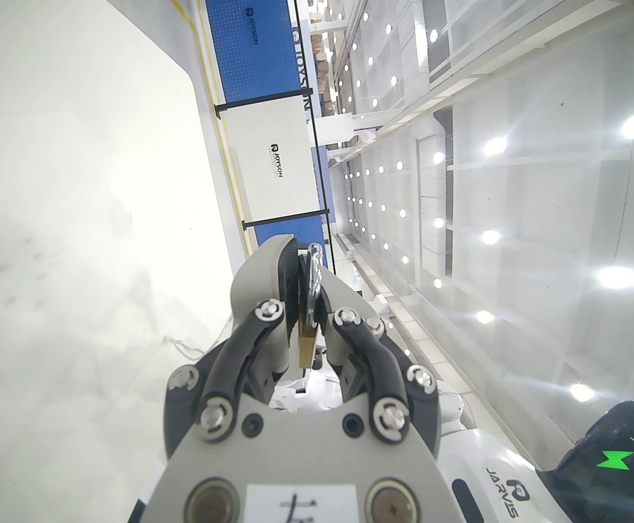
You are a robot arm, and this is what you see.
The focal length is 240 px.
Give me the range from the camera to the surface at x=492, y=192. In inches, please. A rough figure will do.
about 152 in
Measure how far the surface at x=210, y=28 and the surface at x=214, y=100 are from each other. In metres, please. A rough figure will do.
about 0.67 m
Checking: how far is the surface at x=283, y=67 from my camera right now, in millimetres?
about 2361 mm
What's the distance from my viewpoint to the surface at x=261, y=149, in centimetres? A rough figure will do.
about 264 cm
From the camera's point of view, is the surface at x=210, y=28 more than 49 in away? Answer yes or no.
yes
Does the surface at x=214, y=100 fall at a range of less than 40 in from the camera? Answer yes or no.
no
